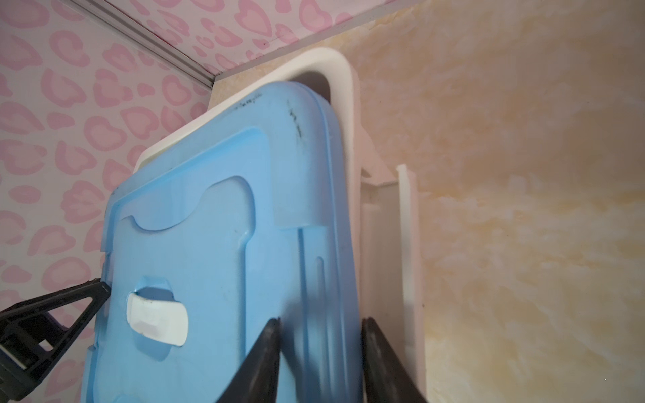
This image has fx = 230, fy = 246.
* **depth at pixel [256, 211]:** 11.7 cm.
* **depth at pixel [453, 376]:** 20.0 cm.
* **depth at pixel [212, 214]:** 13.9 cm.
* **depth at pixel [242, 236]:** 12.0 cm.
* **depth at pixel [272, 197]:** 11.0 cm.
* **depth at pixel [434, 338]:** 21.2 cm.
